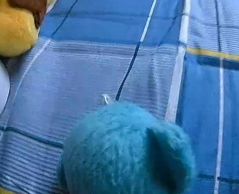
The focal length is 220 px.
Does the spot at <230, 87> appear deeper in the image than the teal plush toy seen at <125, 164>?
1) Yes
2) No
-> 1
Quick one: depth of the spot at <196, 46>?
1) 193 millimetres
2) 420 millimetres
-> 1
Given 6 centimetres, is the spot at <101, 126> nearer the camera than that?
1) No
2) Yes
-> 1
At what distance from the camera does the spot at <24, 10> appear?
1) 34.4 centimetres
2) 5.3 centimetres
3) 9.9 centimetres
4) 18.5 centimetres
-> 4
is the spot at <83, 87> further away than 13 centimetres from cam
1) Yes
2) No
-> 1
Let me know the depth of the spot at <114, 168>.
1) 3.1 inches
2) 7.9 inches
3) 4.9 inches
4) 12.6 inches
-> 1
